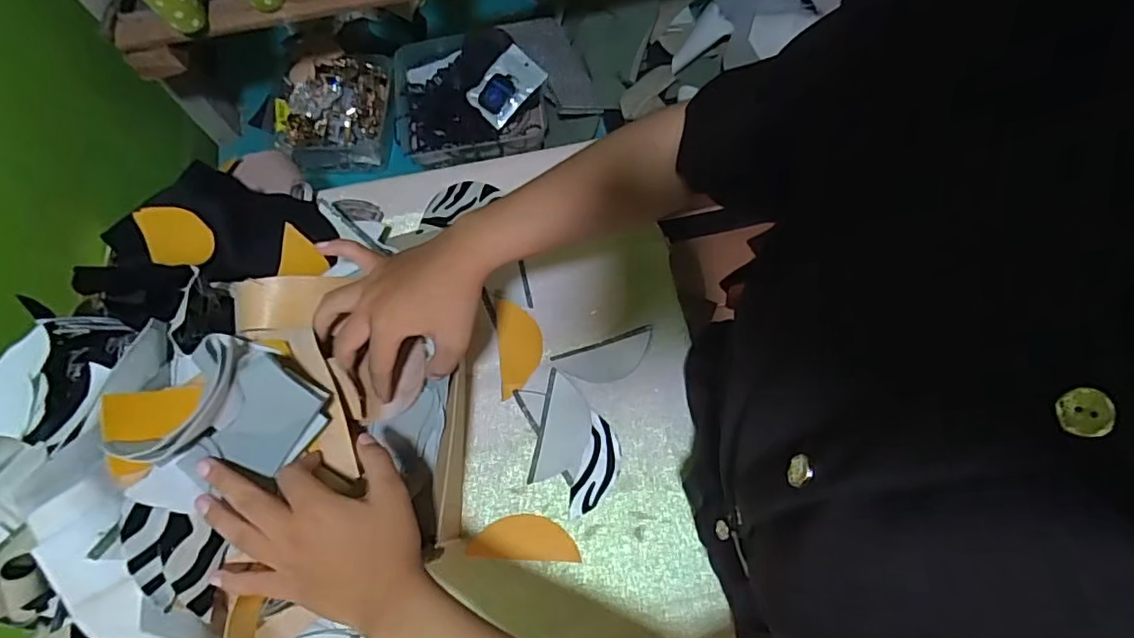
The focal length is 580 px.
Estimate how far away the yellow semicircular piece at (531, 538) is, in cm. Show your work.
Edge pixels: (466, 545), (579, 548)
True size ≈ 10.5 cm
Size in the image = √((579 - 466)² + (548 - 545)²) = 113 px
Distance from the camera = focal length · true size / size in the image = 580 · 10.5 / 113 = 53.9 cm
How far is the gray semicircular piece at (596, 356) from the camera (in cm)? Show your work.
Edge pixels: (551, 367), (653, 333)
True size ≈ 11.1 cm
Size in the image = √((653 - 551)² + (367 - 333)²) = 108 px
Distance from the camera = focal length · true size / size in the image = 580 · 11.1 / 108 = 59.6 cm
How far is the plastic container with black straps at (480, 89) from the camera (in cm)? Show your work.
Edge pixels: (395, 103), (544, 103)
True size ≈ 21.1 cm
Size in the image = 544 - 395 = 149 px
Distance from the camera = focal length · true size / size in the image = 580 · 21.1 / 149 = 82.1 cm
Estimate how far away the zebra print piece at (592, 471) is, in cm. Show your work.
Edge pixels: (602, 416), (572, 517)
True size ≈ 10.3 cm
Size in the image = √((602 - 572)² + (517 - 416)²) = 105 px
Distance from the camera = focal length · true size / size in the image = 580 · 10.3 / 105 = 56.9 cm
